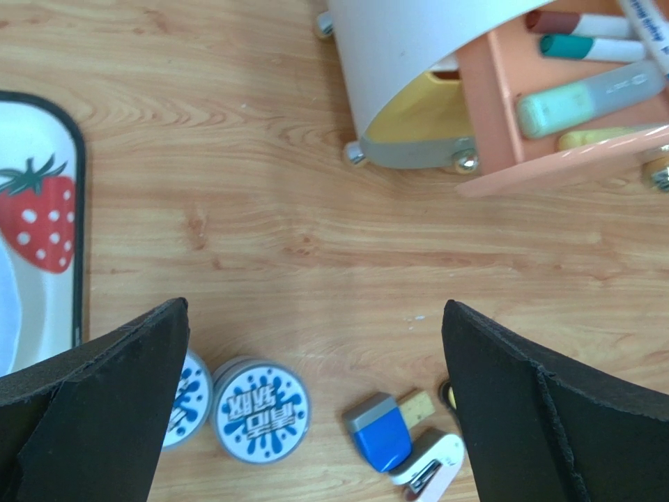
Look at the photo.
**I want to know how far pixel (260, 352) is from the blue eraser @ (381, 431).**
approx. 11.5 centimeters

**How far from the camera would you say the blue eraser @ (381, 431) is?**
approx. 36.0 centimeters

**How far is the small white stapler @ (428, 470) from where the picture was taken?**
approx. 36.9 centimeters

**Estimate depth: pixel (57, 281).**
approx. 31.0 centimeters

**Please report the distance between the lens and pixel (320, 158).**
approx. 40.5 centimeters

**Camera-to-pixel (385, 161) range?**
approx. 37.2 centimeters

